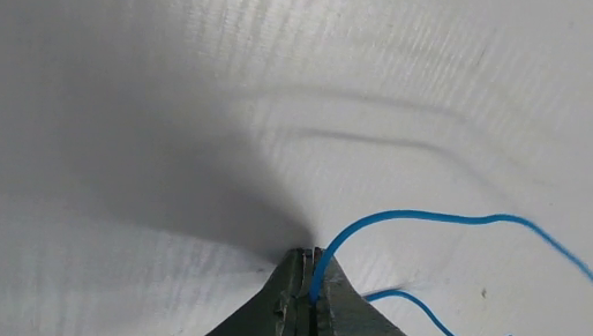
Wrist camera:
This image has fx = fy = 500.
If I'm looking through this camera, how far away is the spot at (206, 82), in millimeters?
108
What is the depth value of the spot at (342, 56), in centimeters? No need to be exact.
12
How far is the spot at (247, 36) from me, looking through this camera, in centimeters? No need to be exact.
11
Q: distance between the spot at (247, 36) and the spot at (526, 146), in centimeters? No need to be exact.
10
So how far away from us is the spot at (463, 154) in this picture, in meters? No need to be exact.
0.15
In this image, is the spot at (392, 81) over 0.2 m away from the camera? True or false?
False
